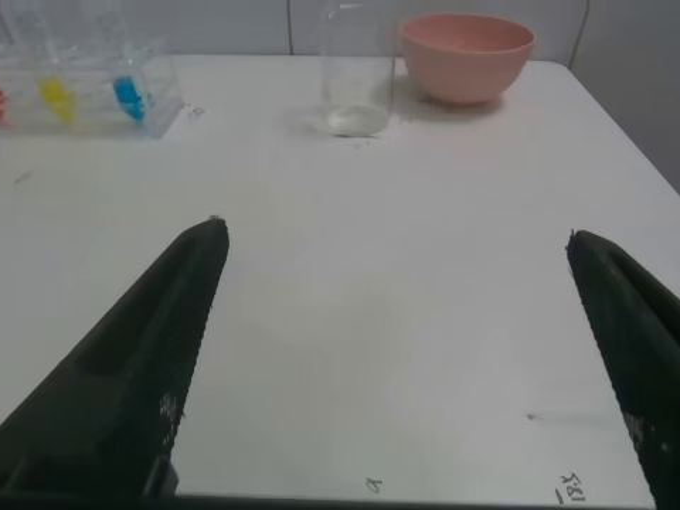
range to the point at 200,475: 21.8 cm
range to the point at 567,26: 61.3 cm
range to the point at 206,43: 66.2 cm
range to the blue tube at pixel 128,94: 45.8 cm
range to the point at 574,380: 25.0 cm
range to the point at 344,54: 42.3 cm
